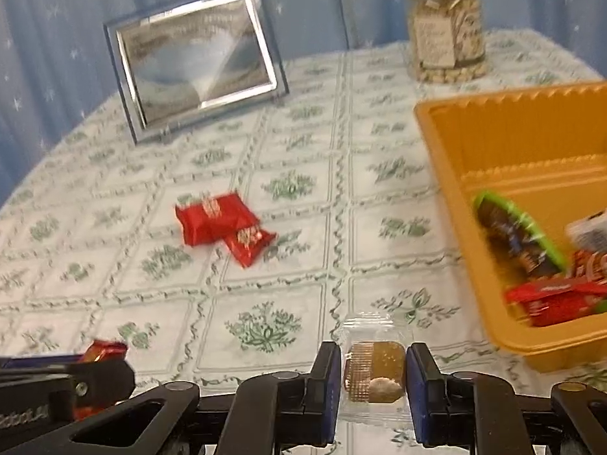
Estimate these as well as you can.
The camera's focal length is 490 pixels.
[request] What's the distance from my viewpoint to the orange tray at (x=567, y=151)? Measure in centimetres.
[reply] About 41.6 centimetres
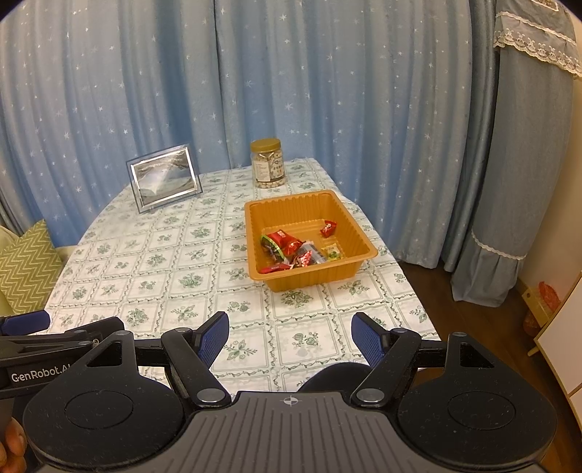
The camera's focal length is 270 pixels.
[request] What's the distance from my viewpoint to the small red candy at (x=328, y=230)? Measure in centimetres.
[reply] About 59.6 centimetres
